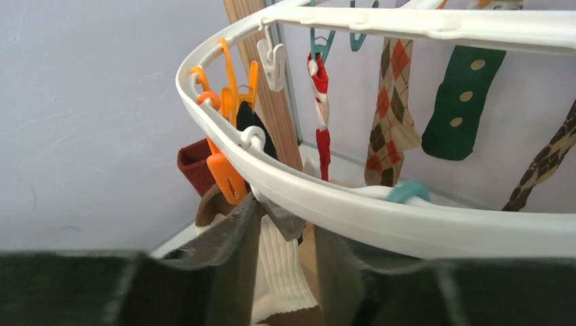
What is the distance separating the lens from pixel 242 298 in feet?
0.324

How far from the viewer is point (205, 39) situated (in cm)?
64.5

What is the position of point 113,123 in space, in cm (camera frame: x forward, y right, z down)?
(57.4, -35.0, -7.7)

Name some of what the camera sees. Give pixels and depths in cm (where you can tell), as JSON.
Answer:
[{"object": "small grey clip", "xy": [284, 218]}, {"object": "cream ribbed sock", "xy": [274, 271], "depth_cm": 23.9}, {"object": "dark green dotted sock", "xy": [461, 101]}, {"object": "argyle sock", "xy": [390, 116]}, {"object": "teal clip", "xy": [407, 191]}, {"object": "white plastic oval ring hanger", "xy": [380, 210]}]

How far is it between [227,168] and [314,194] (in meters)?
0.082

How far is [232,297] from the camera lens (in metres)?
0.081

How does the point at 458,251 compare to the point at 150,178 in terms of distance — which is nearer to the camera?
the point at 458,251

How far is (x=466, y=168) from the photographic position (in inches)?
23.04

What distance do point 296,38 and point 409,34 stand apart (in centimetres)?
61.5

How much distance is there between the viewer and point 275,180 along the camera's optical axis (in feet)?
0.364

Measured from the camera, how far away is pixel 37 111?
48.7 cm

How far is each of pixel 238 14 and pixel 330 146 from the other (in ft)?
1.772

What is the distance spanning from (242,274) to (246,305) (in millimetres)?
20

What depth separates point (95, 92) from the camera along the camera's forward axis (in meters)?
0.536

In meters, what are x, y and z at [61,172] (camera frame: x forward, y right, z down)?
(0.538, -0.425, 0.017)

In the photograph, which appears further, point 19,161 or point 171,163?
point 171,163

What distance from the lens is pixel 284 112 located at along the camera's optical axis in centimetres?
44.7

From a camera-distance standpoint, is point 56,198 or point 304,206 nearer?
point 304,206
